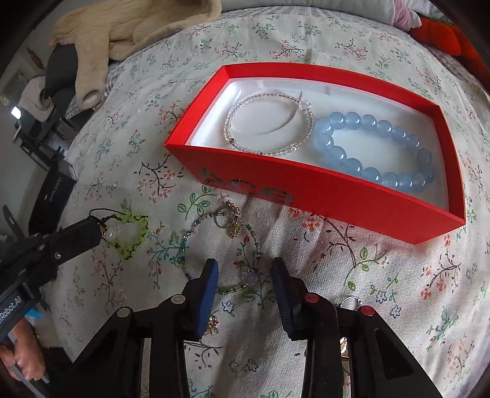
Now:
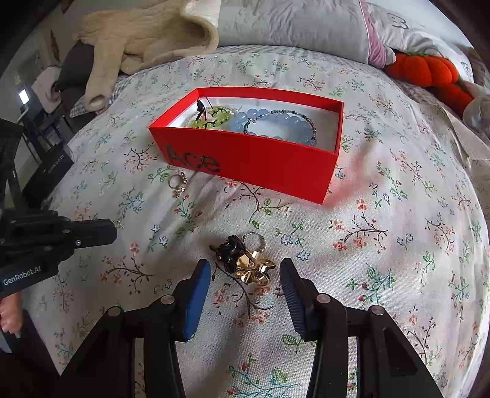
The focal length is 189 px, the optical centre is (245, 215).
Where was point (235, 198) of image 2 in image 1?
[324, 252]
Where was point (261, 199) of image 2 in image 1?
[356, 250]
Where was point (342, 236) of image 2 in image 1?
[429, 281]
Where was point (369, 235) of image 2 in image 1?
[448, 275]
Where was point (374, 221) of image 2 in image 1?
[453, 256]
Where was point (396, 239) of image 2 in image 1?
[465, 272]
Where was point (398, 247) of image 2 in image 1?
[466, 281]
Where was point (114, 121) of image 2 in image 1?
[112, 120]
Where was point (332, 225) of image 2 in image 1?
[424, 272]
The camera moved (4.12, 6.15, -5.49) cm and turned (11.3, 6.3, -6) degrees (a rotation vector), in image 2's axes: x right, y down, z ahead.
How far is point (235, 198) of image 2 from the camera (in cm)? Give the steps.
Match in image 1: (324, 252)
Lens distortion: too large to triangulate
Depth ≈ 16.1 cm
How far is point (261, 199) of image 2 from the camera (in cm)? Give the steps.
Match in image 1: (356, 250)
Lens distortion: too large to triangulate
Depth ≈ 15.7 cm
